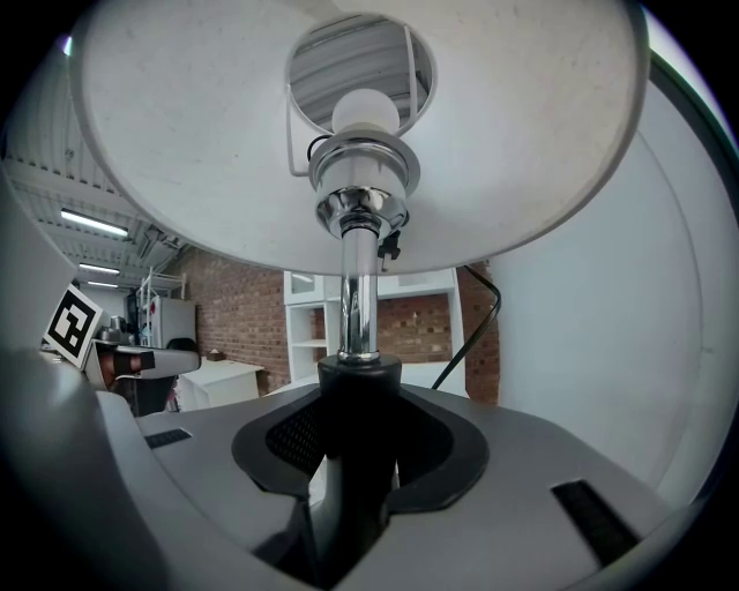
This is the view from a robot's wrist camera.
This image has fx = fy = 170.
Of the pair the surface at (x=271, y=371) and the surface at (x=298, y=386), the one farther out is the surface at (x=271, y=371).
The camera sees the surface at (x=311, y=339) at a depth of 46.7 inches.
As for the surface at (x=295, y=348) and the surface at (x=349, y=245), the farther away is the surface at (x=295, y=348).
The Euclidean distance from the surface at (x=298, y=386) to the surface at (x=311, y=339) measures 13.7 inches.
